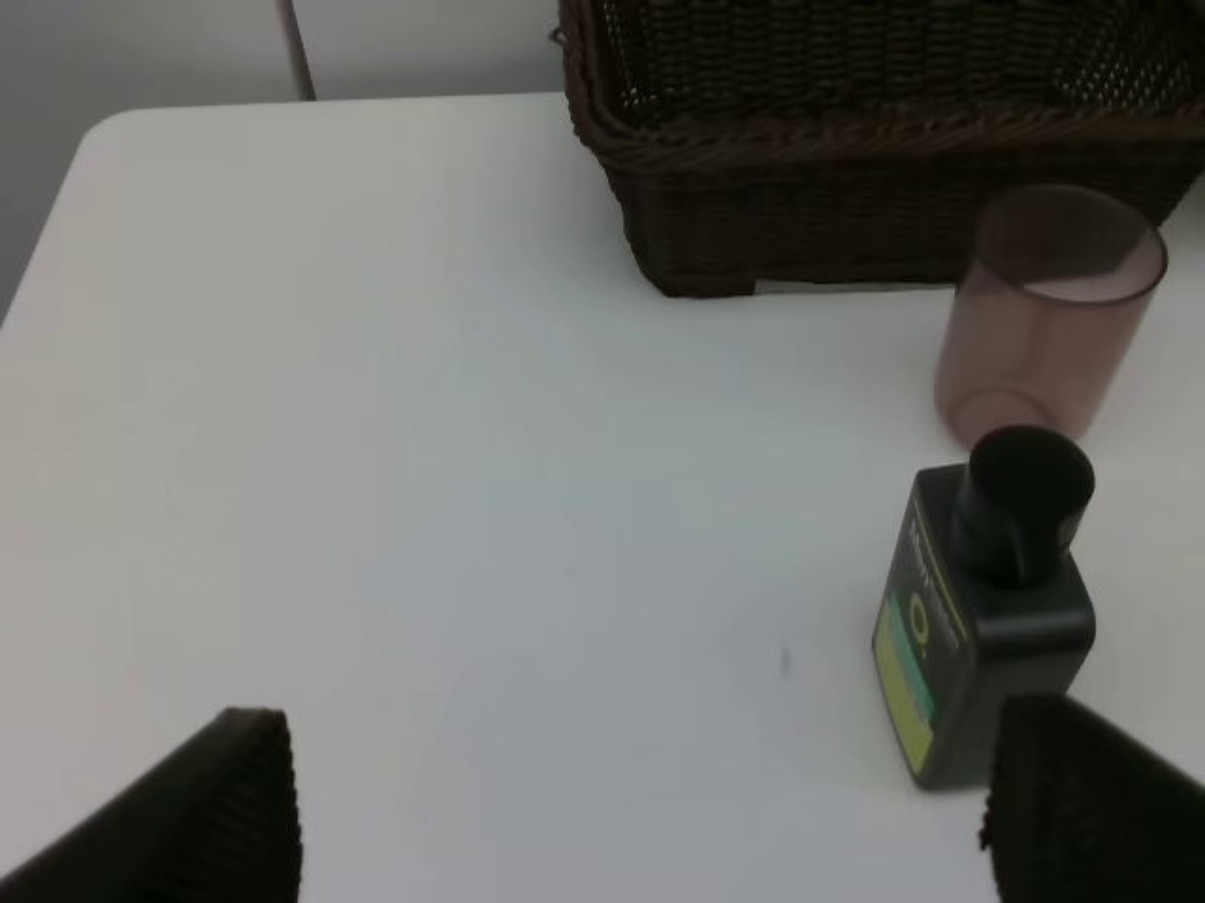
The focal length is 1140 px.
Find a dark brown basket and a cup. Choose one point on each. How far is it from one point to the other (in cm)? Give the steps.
Dark brown basket: pixel (776, 140), depth ≈ 46.0 cm
Cup: pixel (1068, 264), depth ≈ 44.8 cm
Offset in the image plane ≈ 12.2 cm
Depth offset = 46.0 - 44.8 = 1.2 cm
Distance = sqrt(offset in the image plane^2 + depth offset^2) = sqrt(12.2^2 + 1.2^2) = 12.3 cm
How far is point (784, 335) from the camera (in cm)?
53.0
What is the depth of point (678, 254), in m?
0.52
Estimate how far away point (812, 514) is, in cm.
46.3
